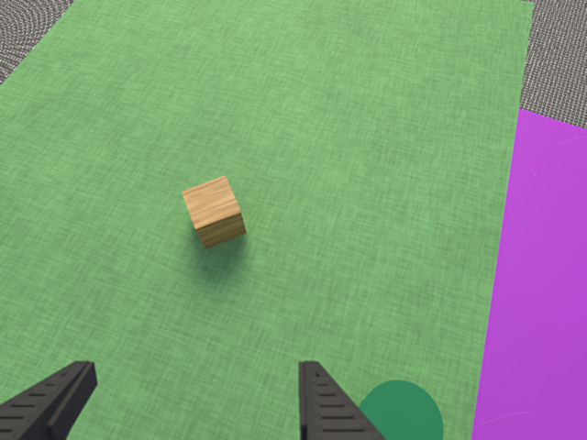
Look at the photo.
true distance the cap at x=403, y=412 to the block at x=215, y=212	13.4 cm
measured distance the surface at x=408, y=109 to the surface at x=117, y=335	23.0 cm
range to the block at x=215, y=212	23.9 cm
distance camera to the surface at x=167, y=276	25.0 cm
farthest of the cap at x=403, y=412 and the surface at x=408, y=109	The surface at x=408, y=109
dist the surface at x=12, y=344 to the surface at x=511, y=434	25.5 cm
the surface at x=12, y=344 camera depth	23.4 cm
camera range to the surface at x=497, y=137	28.9 cm
